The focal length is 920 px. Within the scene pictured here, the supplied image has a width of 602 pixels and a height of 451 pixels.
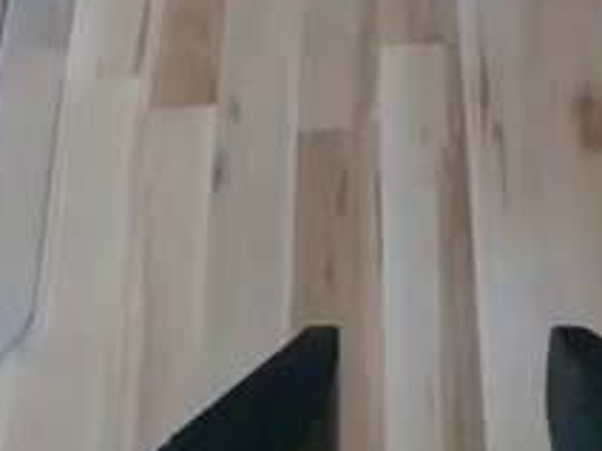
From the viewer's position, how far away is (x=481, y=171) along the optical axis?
459 millimetres

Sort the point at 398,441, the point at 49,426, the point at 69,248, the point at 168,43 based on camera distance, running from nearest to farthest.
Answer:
the point at 398,441, the point at 49,426, the point at 69,248, the point at 168,43

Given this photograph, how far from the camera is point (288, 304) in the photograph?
1.466 feet

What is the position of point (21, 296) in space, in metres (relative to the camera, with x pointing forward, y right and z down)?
(0.475, -0.140, 0.036)

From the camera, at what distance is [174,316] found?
456mm

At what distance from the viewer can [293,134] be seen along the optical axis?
0.487 meters

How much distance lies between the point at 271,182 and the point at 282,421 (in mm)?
400

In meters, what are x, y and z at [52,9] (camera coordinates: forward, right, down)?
(0.552, -0.145, -0.127)

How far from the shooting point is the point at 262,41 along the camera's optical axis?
1.693ft

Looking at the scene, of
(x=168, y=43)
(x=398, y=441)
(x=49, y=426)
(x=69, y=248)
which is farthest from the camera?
(x=168, y=43)

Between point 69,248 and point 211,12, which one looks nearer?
point 69,248

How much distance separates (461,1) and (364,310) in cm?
18.7

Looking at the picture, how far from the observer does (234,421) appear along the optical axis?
7.9 cm

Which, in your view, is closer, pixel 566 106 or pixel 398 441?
pixel 398 441

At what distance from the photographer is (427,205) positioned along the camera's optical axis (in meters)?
0.456

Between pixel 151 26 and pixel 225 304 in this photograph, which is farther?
pixel 151 26

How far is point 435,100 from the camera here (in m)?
0.480

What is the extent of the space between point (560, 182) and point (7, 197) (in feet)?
0.949

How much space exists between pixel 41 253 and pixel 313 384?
0.418m

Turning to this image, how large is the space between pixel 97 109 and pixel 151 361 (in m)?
0.152

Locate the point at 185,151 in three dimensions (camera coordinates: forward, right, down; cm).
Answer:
(49.5, -6.0, -3.9)

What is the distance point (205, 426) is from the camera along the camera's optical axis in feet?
0.257

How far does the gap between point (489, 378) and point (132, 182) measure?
21.1 centimetres
